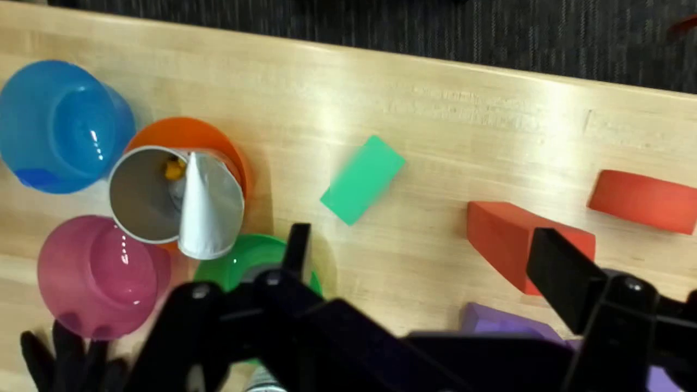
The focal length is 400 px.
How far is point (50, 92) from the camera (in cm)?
38.5
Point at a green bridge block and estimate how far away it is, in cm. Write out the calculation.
Location: (361, 179)
Edge pixels: (334, 213), (391, 147)
Apparent size = sqrt((391 - 334)**2 + (213 - 147)**2) = 87 px
Physical size ~ 7.3 cm
Distance = focal length * physical size / apparent size = 400 * 7.3 / 87 = 33.6 cm
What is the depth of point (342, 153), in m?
0.375
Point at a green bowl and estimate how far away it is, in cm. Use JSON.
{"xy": [240, 259], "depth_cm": 39.1}
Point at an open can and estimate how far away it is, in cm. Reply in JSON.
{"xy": [141, 196], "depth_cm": 34.5}
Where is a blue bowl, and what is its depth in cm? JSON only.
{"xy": [60, 126], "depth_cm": 40.0}
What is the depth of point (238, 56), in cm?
37.6
